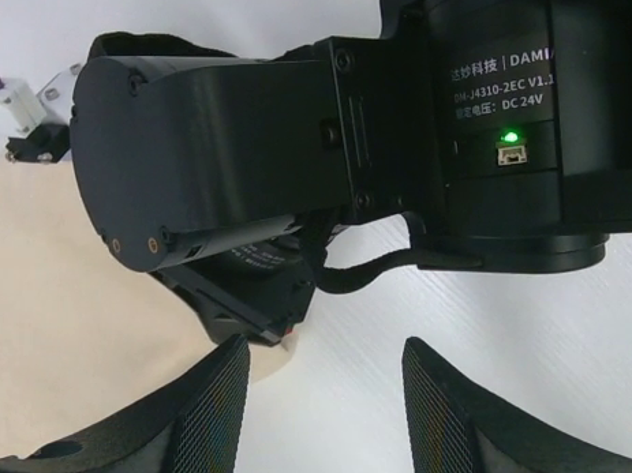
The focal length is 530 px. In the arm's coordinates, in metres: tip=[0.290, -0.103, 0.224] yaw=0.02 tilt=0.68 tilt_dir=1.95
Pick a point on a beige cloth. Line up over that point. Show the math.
Beige cloth: at (21, 336)
Spot straight below the gripper: (417, 231)
Error right in the picture: about -0.270 m
Error up in the picture: about -0.078 m
Picture right, in the arm's axes = (cos(yaw), sin(yaw)) = (cos(0.02), sin(0.02)) = (1.000, 0.020)
Picture up, in the arm's axes = (-sin(yaw), cos(yaw)) = (-0.020, 1.000)
Move = error right * picture right + error up * picture up = -0.270 * (1.000, 0.020) + (-0.078) * (-0.020, 1.000) = (-0.268, -0.083) m
Target = tip + move = (0.290, -0.103) + (-0.268, -0.083) = (0.022, -0.186) m
Length of the move = sqrt((-0.268)^2 + (-0.083)^2) = 0.281 m
Already lined up (within 0.02 m)? 0.281 >= 0.02, so no
